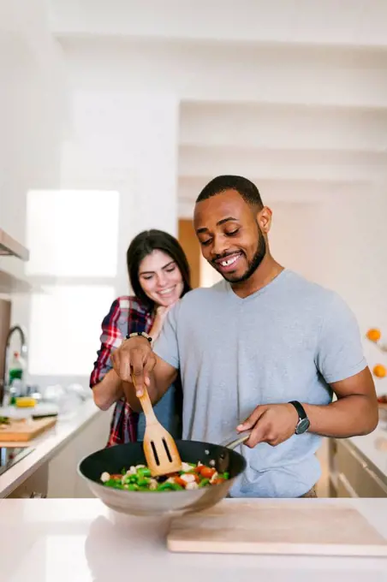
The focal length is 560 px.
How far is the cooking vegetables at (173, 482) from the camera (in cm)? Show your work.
Edges: (100, 480), (228, 475)
Actual size ≈ 20.1 cm
Apparent size = √((228 − 100)² + (480 − 475)²) = 128 px
Distance = focal length × actual size / apparent size = 560 × 20.1 / 128 = 87.9 cm
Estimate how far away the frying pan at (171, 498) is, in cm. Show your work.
Edges: (78, 472), (245, 462)
Actual size ≈ 25.5 cm
Apparent size = √((245 − 78)² + (472 − 462)²) = 167 px
Distance = focal length × actual size / apparent size = 560 × 25.5 / 167 = 85.5 cm
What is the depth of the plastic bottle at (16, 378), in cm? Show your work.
Edges: (16, 351), (14, 404)
Actual size ≈ 24.2 cm
Apparent size = √((16 − 14)² + (404 − 351)²) = 53 px
Distance = focal length × actual size / apparent size = 560 × 24.2 / 53 = 255.7 cm
